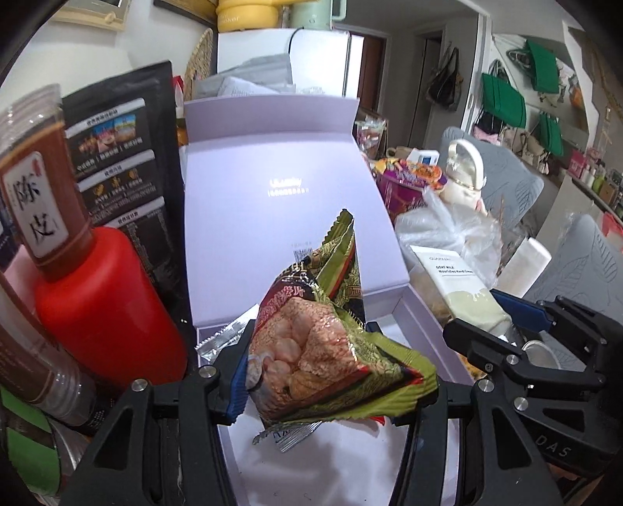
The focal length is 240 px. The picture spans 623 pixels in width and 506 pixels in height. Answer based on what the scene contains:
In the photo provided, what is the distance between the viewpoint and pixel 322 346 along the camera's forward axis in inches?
2.51

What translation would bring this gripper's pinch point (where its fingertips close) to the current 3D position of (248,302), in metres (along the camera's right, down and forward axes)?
(-0.053, -0.001, 0.070)

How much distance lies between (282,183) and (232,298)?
0.132 m

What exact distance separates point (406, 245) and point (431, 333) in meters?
0.099

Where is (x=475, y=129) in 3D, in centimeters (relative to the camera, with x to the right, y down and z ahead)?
(120.4, -97.7, 122.8)

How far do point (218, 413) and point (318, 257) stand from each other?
0.070 meters

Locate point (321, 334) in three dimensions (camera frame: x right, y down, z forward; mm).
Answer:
(3, 20, 66)

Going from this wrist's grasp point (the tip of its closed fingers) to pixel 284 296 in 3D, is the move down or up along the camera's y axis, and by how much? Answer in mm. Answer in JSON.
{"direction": "up", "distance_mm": 23}

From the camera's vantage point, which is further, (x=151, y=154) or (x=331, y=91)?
(x=331, y=91)

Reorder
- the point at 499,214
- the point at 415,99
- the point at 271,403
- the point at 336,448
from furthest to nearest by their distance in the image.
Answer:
the point at 415,99 → the point at 499,214 → the point at 336,448 → the point at 271,403

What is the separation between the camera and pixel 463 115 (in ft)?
4.106

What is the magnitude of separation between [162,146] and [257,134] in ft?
0.424

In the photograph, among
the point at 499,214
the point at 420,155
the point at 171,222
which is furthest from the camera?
the point at 420,155

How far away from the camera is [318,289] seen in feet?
0.275

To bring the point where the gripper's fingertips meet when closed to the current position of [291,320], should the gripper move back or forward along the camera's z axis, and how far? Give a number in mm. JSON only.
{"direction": "back", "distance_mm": 57}

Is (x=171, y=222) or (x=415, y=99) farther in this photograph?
(x=415, y=99)

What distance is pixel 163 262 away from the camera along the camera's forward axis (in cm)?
22.2

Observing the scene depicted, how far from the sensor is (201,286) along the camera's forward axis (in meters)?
0.196

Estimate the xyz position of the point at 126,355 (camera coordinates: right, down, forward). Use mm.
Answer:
(-134, 67, 127)

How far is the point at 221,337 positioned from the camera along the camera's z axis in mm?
175

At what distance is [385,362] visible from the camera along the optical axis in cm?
6.4

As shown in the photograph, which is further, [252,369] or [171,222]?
[171,222]

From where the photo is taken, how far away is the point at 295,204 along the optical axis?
0.790ft

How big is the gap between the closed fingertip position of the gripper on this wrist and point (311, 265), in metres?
0.049

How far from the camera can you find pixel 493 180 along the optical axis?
48.7 cm

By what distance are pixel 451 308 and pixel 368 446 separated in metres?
0.149

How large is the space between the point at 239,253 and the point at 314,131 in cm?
19.6
